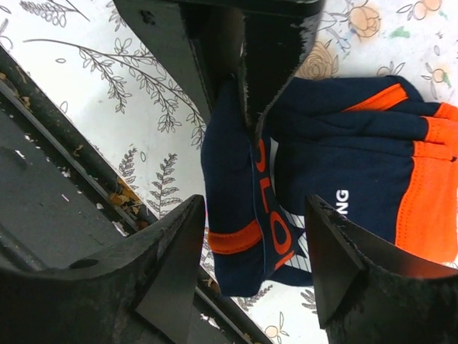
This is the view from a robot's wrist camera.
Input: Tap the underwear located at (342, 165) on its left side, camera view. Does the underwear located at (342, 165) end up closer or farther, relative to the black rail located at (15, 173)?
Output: farther
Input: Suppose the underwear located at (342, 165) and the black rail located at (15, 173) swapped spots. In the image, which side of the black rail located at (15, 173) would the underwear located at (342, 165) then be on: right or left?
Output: left
